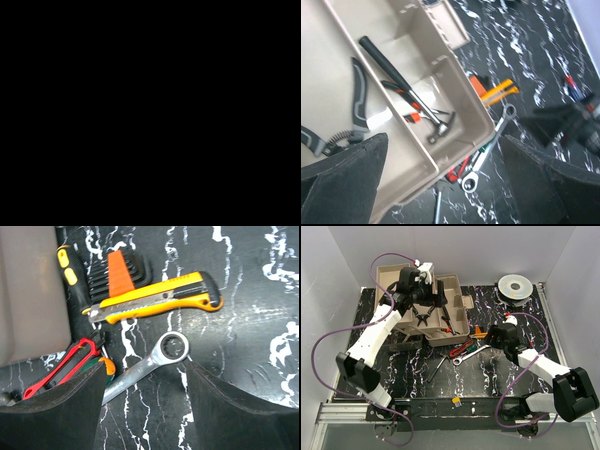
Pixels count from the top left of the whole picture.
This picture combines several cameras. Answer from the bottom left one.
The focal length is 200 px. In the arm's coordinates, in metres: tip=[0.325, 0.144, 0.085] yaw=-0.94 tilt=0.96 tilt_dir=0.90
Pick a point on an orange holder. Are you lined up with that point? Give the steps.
Orange holder: pixel (118, 272)
Going straight down, the gripper lands at: (167, 360)
Offset right in the picture: about -0.052 m
Offset up in the picture: about 0.098 m
Picture right, in the arm's axes = (cos(yaw), sin(yaw)) = (cos(-0.94), sin(-0.94)) = (0.590, -0.808)
Picture up, in the arm's axes = (-sin(yaw), cos(yaw)) = (0.808, 0.590)
Move = offset right * picture right + offset up * picture up = -0.052 * (0.590, -0.808) + 0.098 * (0.808, 0.590) = (0.049, 0.100) m
Target = tip + move = (0.325, 0.144) + (0.049, 0.100) = (0.374, 0.244) m
Length of the move = sqrt(0.049^2 + 0.100^2) = 0.111 m
Lined up (within 0.02 m)? 0.111 >= 0.02, so no
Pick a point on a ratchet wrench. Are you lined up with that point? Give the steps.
Ratchet wrench: pixel (150, 361)
Going straight down, the gripper lands at: (167, 360)
Offset right in the picture: about -0.018 m
Offset up in the picture: about -0.001 m
Picture right, in the arm's axes = (cos(yaw), sin(yaw)) = (cos(-0.94), sin(-0.94)) = (0.590, -0.808)
Picture up, in the arm's axes = (-sin(yaw), cos(yaw)) = (0.808, 0.590)
Move = offset right * picture right + offset up * picture up = -0.018 * (0.590, -0.808) + (-0.001) * (0.808, 0.590) = (-0.011, 0.014) m
Target = tip + move = (0.325, 0.144) + (-0.011, 0.014) = (0.314, 0.158) m
Length of the move = sqrt((-0.011)^2 + 0.014^2) = 0.018 m
Lined up (within 0.02 m)? 0.018 < 0.02, so yes
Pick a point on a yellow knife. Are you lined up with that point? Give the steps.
Yellow knife: pixel (155, 298)
Going straight down, the gripper lands at: (167, 360)
Offset right in the picture: about -0.009 m
Offset up in the picture: about 0.064 m
Picture right, in the arm's axes = (cos(yaw), sin(yaw)) = (cos(-0.94), sin(-0.94)) = (0.590, -0.808)
Picture up, in the arm's axes = (-sin(yaw), cos(yaw)) = (0.808, 0.590)
Move = offset right * picture right + offset up * picture up = -0.009 * (0.590, -0.808) + 0.064 * (0.808, 0.590) = (0.046, 0.045) m
Target = tip + move = (0.325, 0.144) + (0.046, 0.045) = (0.371, 0.189) m
Length of the move = sqrt(0.046^2 + 0.045^2) = 0.064 m
Lined up (within 0.02 m)? 0.064 >= 0.02, so no
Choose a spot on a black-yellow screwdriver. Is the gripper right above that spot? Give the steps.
Black-yellow screwdriver: pixel (69, 272)
Going straight down, the gripper lands at: (167, 360)
Offset right in the picture: about -0.109 m
Offset up in the picture: about 0.101 m
Picture right, in the arm's axes = (cos(yaw), sin(yaw)) = (cos(-0.94), sin(-0.94)) = (0.590, -0.808)
Picture up, in the arm's axes = (-sin(yaw), cos(yaw)) = (0.808, 0.590)
Move = offset right * picture right + offset up * picture up = -0.109 * (0.590, -0.808) + 0.101 * (0.808, 0.590) = (0.017, 0.148) m
Target = tip + move = (0.325, 0.144) + (0.017, 0.148) = (0.342, 0.292) m
Length of the move = sqrt(0.017^2 + 0.148^2) = 0.149 m
Lined up (within 0.02 m)? 0.149 >= 0.02, so no
